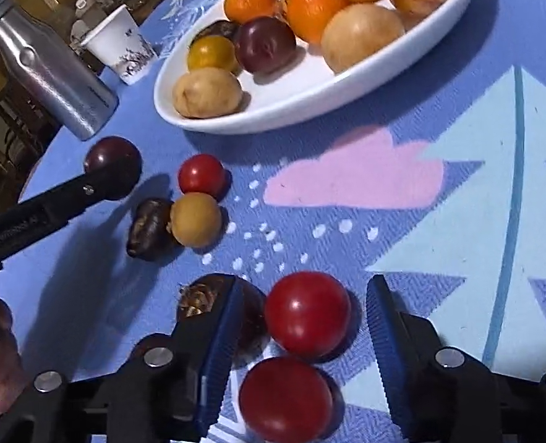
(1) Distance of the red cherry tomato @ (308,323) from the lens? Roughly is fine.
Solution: It's 0.12 metres away.
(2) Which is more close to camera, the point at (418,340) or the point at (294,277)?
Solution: Looks like the point at (418,340).
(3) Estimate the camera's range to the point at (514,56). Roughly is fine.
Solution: It's about 0.15 metres away.
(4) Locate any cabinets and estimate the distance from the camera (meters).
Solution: No cabinets in view, so I can't say.
